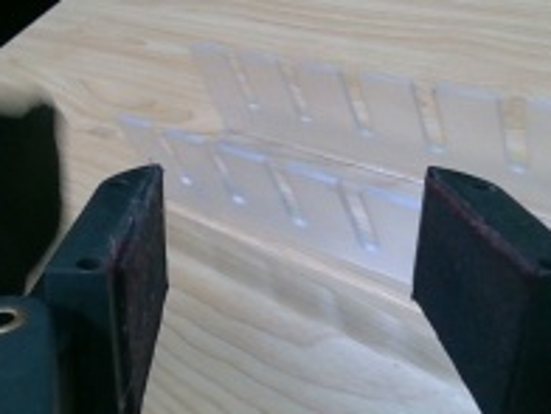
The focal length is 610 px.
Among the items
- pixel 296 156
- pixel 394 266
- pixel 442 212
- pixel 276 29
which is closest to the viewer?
pixel 442 212

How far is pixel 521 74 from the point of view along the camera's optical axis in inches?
14.12

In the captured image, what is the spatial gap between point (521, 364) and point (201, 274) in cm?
25.6

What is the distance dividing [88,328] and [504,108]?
8.98 inches

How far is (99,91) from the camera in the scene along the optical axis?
0.48m

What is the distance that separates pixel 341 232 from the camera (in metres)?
0.27

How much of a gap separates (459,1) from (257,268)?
0.25 m

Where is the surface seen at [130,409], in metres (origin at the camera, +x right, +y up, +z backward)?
(-0.019, -0.027, -0.081)

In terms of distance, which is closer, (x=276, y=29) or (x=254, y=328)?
(x=254, y=328)

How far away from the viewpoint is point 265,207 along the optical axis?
11.81 inches

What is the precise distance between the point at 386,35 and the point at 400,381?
9.98 inches

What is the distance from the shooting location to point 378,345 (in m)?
0.27

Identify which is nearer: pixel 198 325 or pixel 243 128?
pixel 198 325

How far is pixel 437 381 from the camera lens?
252 mm

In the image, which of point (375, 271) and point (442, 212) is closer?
point (442, 212)

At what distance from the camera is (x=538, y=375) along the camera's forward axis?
0.08 metres

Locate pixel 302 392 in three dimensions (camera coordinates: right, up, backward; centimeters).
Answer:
(1.1, -7.9, -26.5)

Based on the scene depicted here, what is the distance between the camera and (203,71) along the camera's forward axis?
14.39 inches

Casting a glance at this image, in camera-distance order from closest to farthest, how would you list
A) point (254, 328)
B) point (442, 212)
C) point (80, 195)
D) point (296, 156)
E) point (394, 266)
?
point (442, 212)
point (394, 266)
point (254, 328)
point (296, 156)
point (80, 195)

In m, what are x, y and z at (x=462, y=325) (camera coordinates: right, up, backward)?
(0.027, -0.017, -0.092)

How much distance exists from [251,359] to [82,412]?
210 mm

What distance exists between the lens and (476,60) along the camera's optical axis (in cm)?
37.8

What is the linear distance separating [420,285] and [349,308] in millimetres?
176
